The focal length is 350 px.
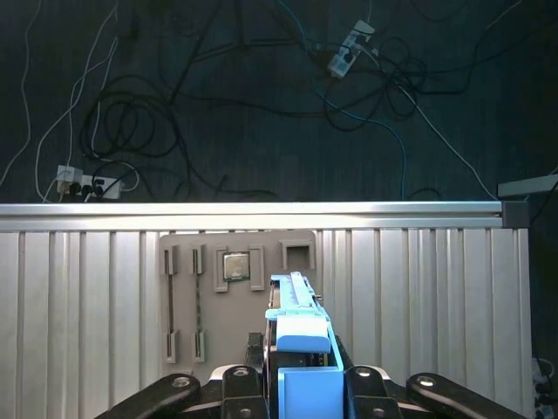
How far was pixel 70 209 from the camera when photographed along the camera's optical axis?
457 mm

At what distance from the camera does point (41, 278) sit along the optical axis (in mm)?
452

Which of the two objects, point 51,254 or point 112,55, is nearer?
point 51,254

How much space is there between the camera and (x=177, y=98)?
4.219ft

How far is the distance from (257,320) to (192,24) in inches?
48.56

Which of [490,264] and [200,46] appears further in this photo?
[200,46]

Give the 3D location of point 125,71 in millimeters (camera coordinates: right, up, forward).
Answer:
(-578, 536, 1286)

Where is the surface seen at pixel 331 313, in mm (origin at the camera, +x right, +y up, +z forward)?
(71, -135, 466)

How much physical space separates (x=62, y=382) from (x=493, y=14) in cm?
174.3

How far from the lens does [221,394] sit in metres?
0.101

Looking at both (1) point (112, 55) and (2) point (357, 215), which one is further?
(1) point (112, 55)

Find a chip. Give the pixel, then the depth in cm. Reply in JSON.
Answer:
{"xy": [234, 264], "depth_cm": 44.7}

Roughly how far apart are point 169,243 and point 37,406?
27.2 cm

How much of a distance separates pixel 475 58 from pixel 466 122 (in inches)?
10.07

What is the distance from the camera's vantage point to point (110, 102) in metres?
1.284

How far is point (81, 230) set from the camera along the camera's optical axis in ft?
1.500

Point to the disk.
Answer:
[296, 301]

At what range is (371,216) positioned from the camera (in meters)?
0.475

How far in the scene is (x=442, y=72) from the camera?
1320 mm
